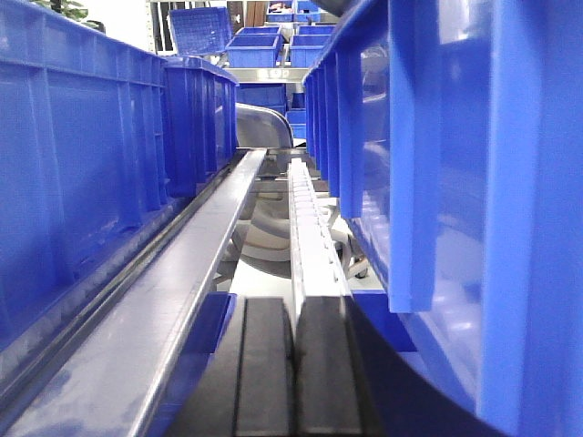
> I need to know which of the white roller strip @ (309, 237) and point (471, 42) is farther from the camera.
The white roller strip @ (309, 237)
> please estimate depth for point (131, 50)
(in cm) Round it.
Around 38 centimetres
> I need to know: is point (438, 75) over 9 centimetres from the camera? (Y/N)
Y
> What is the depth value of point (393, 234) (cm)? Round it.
Around 22 centimetres
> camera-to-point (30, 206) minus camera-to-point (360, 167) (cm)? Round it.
Around -9 centimetres
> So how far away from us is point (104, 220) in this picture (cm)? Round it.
Around 35 centimetres
